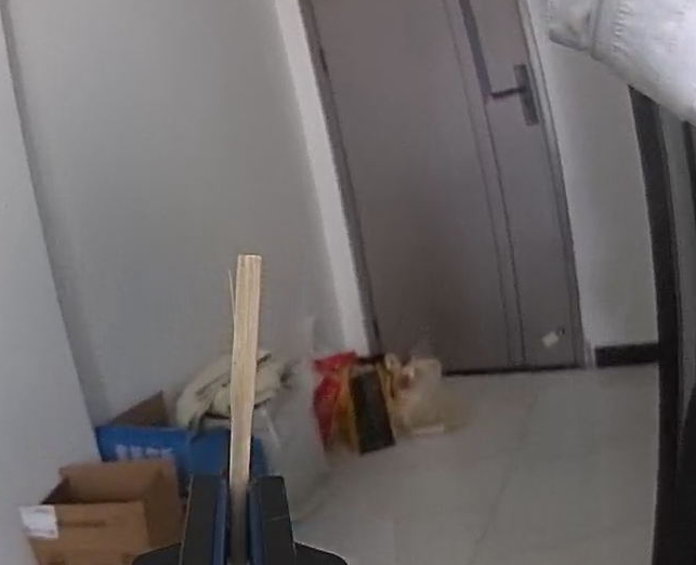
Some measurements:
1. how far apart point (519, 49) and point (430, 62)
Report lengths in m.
Straight line: 0.33 metres.
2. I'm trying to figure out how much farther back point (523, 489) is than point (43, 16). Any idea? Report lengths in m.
It's 0.22 metres deeper.
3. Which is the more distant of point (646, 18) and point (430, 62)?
Point (430, 62) is farther.
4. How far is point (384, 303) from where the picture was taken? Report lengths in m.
Around 2.58 metres.
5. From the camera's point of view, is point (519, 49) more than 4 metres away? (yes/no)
no
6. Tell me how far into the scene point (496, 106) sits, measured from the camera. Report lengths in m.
I'd say 2.24 metres.
